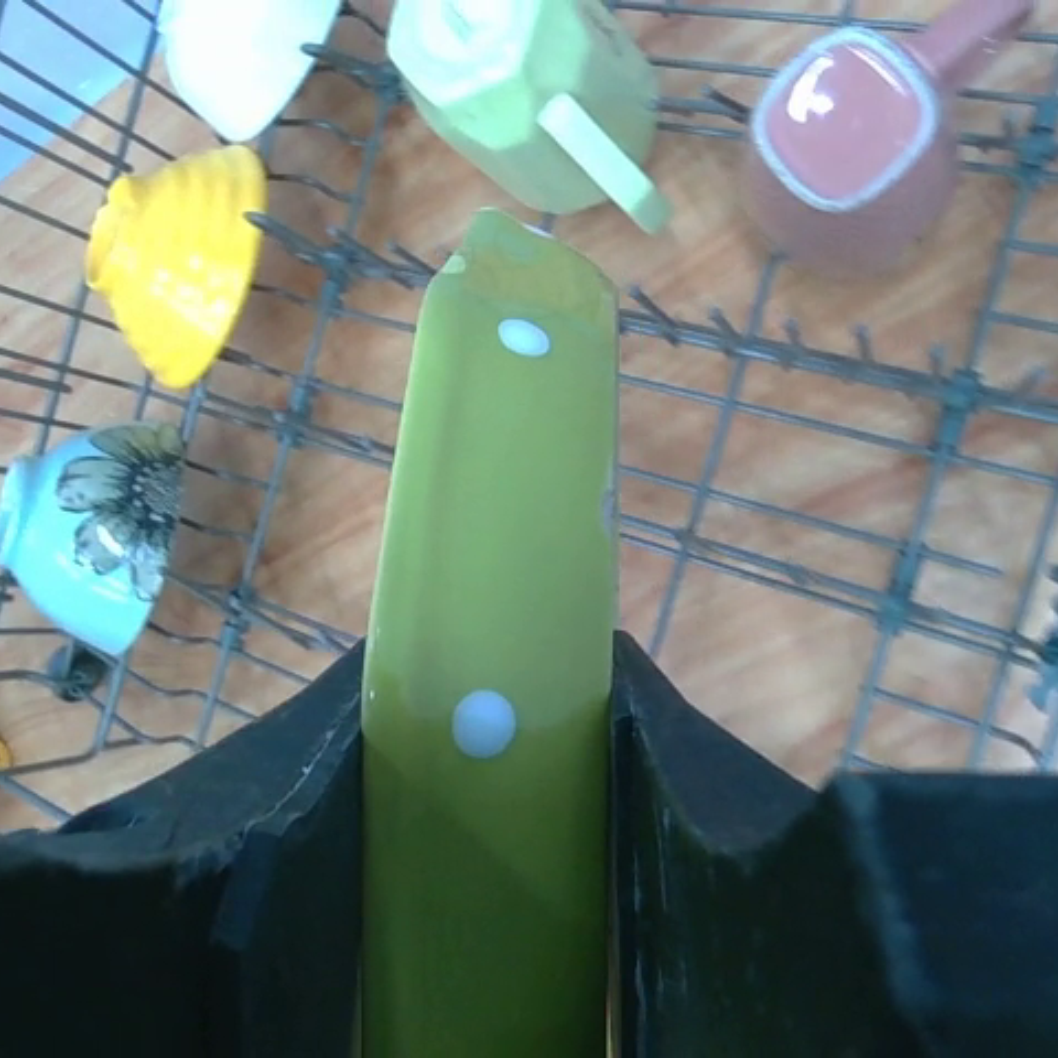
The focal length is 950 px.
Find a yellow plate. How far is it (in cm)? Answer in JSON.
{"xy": [170, 254], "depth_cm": 43.1}
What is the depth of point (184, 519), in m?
0.548
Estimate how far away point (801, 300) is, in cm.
43.4
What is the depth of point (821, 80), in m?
0.290
